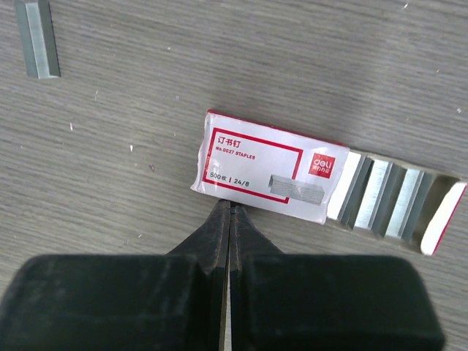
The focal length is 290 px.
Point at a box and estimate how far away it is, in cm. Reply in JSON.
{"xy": [267, 167], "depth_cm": 13.4}
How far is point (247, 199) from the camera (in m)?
0.138
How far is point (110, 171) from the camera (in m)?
0.155
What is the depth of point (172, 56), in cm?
13.9
